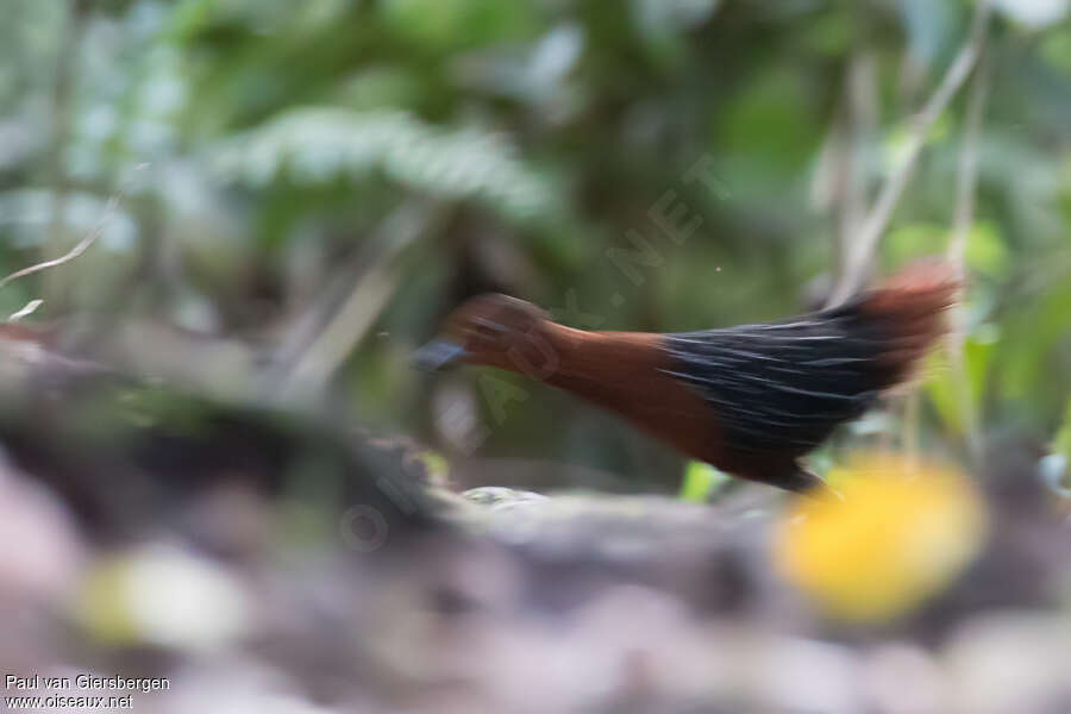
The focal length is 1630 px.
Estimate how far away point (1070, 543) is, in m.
0.971
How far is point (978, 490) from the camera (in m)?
0.942
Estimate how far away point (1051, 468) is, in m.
0.949
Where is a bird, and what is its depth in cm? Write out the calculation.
Position in the image: (724, 370)
Opposite edges: (419, 365), (914, 370)
Size in pixels = sqrt((914 - 419)^2 + (370 - 365)^2) = 495 px
Actual size: about 20.0 cm
Depth = focal length * actual size / size in pixels = 1630 * 20.0 / 495 = 65.9 cm
